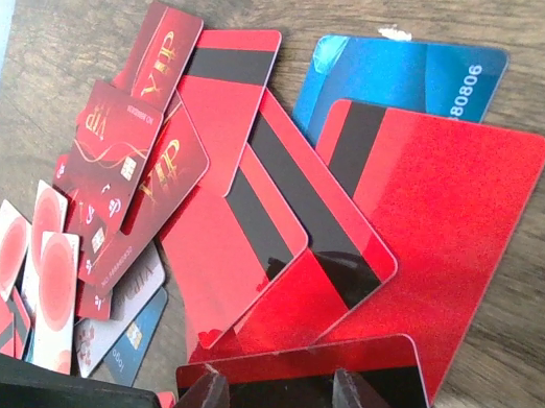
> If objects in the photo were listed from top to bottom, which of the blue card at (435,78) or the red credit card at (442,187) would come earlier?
the blue card
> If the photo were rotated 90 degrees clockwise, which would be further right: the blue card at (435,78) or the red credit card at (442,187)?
the blue card
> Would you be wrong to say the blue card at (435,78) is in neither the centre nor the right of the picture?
yes
